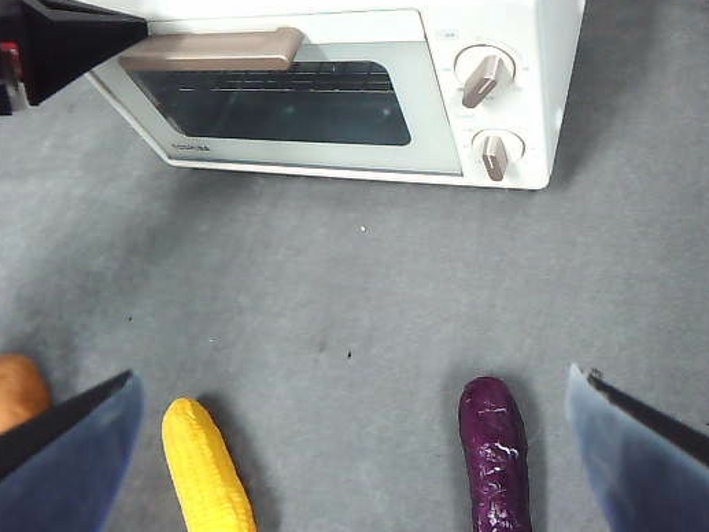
1. please estimate depth for the eggplant at (498, 481)
That's 0.369 meters.
2. the camera and the corn at (209, 484) more than 0.6 meters apart? Return a boolean.
false
3. How much is the distance from the oven at (366, 63) to the potato at (4, 396)?
0.379 meters
4. Which has more distance from the camera: the oven at (366, 63) or the potato at (4, 396)?
The potato is the more distant one.
